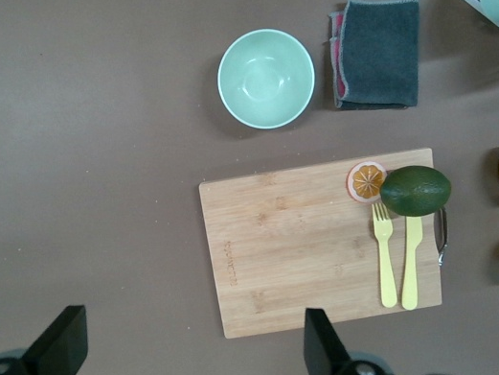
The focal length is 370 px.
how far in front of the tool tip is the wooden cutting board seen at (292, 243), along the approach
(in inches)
About 14.1in.
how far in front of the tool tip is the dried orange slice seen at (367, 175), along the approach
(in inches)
About 13.7in.
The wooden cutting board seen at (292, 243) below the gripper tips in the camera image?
No.
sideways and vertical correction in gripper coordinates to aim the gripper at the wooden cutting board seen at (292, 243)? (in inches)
Right by 4.4in, down by 2.7in.
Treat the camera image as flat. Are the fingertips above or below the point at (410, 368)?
Above.
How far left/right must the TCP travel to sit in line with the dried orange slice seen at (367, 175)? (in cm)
Right by 21.2cm.
